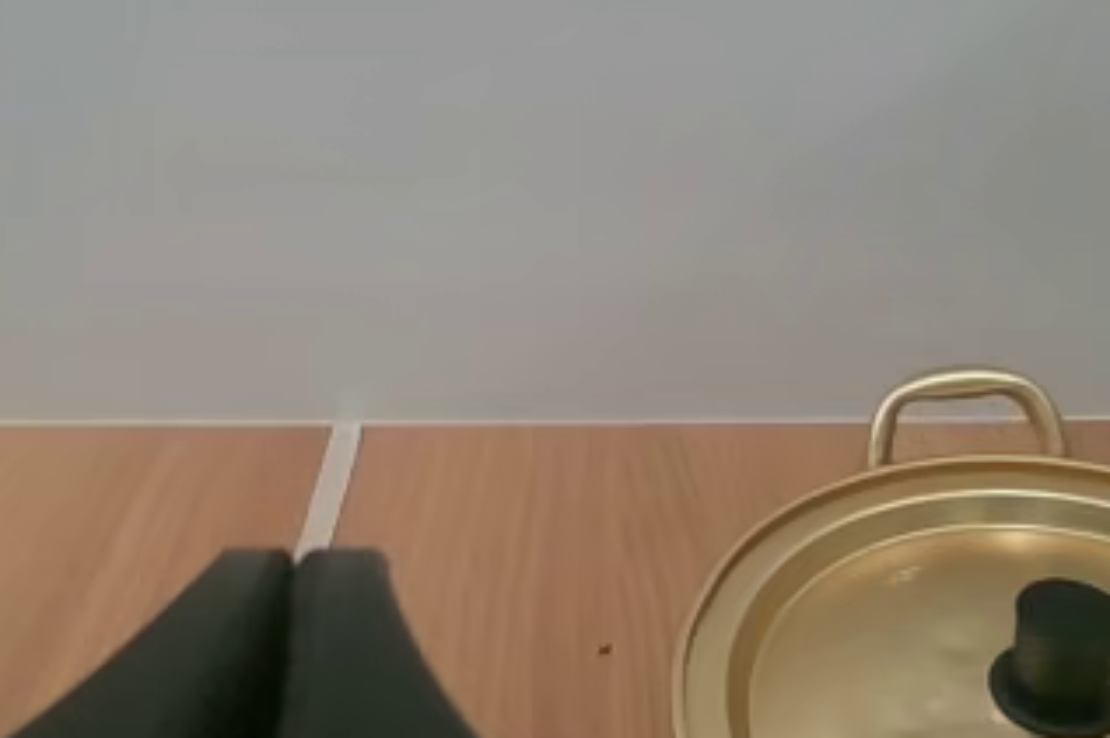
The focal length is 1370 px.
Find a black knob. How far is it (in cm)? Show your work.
Position in the image: (1066, 659)
Edge pixels: (1053, 736), (1067, 579)
Size in the image = √((1067 − 1053)² + (736 − 579)²) = 158 px
Physical size ≈ 3.3 cm
Distance = focal length × physical size ÷ size in the image = 1370 × 3.3 ÷ 158 = 28.6 cm
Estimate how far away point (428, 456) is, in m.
0.518
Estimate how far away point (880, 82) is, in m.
0.438
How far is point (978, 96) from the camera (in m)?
0.436
